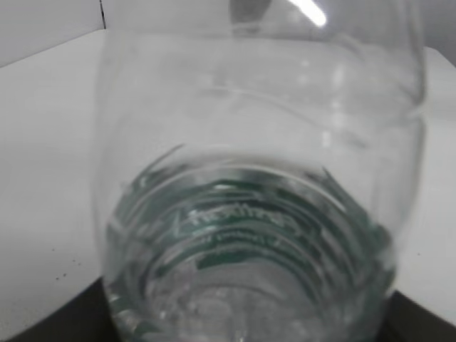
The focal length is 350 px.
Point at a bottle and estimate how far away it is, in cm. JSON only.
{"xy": [260, 137], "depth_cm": 31.0}
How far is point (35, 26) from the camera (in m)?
0.49
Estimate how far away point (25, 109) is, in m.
0.35
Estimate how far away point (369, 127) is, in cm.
33.0
